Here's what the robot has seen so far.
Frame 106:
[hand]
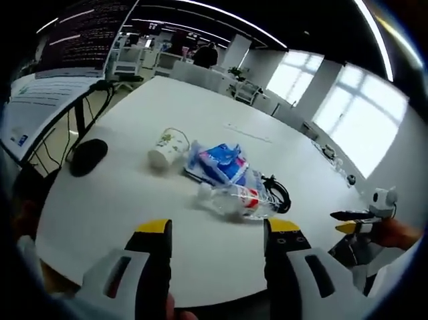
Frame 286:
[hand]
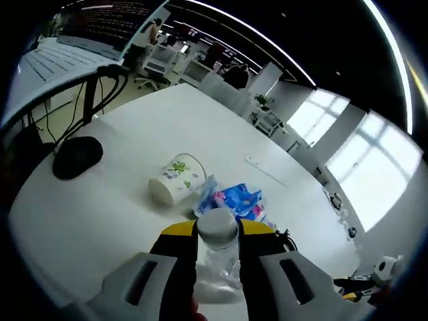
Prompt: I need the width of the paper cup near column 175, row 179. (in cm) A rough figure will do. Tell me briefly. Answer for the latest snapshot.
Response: 5 cm wide.

